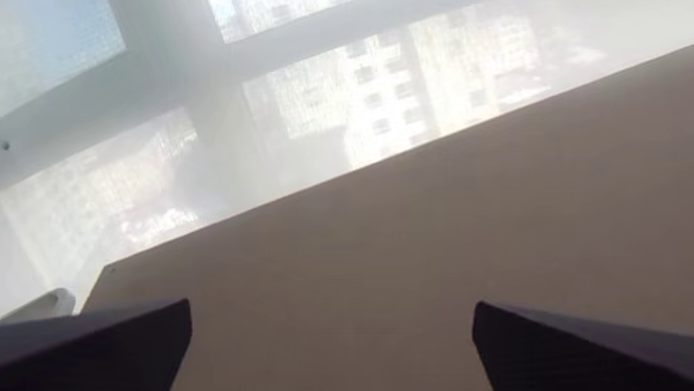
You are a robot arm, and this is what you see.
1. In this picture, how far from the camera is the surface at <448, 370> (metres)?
0.237 metres
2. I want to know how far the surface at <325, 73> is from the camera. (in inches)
26.1 inches
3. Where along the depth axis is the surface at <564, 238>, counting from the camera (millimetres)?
302 millimetres
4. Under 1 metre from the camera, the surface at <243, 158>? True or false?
True
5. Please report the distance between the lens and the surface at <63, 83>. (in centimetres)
59.5 centimetres
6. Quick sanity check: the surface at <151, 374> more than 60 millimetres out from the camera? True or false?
True
